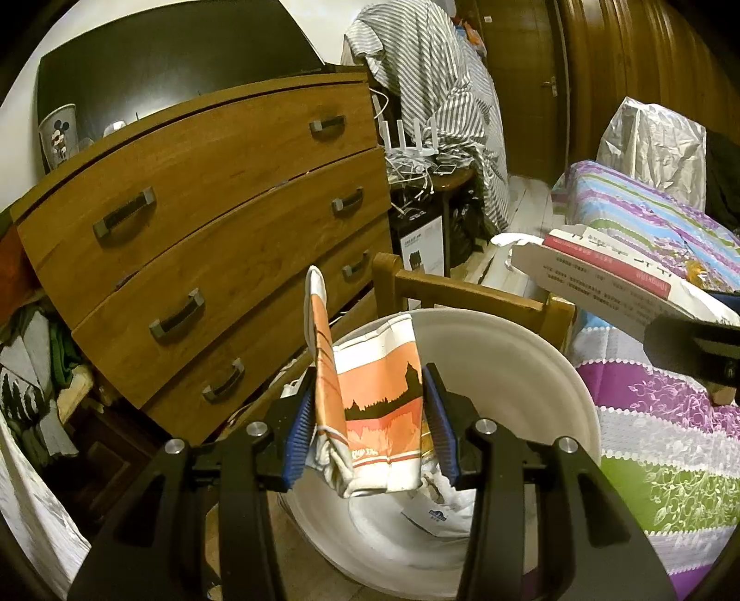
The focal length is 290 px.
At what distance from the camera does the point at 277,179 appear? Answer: 47.0 cm
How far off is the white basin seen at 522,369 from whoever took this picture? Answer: 23.6 cm
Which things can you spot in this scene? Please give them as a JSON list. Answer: ["gripper", "crumpled orange and white item", "pale basin", "wooden chest of drawers", "dark screen", "Mickey Mouse cup", "wooden chair", "white and red box", "bed with striped covers", "striped cloth", "router with white antennas", "door"]
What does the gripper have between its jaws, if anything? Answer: It is holding a crumpled orange and white item with a dark skyline-like silhouette on it.
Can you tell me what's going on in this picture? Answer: In a cluttered bedroom, a gripper holds a crumpled orange and white item over a pale basin, with a wooden chest of drawers on one side and a bed with colourful striped covers on the other.
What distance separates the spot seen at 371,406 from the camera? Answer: 10.7 cm
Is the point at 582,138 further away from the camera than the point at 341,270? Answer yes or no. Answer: yes
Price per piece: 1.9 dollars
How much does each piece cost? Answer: Each piece costs 1.9 dollars.
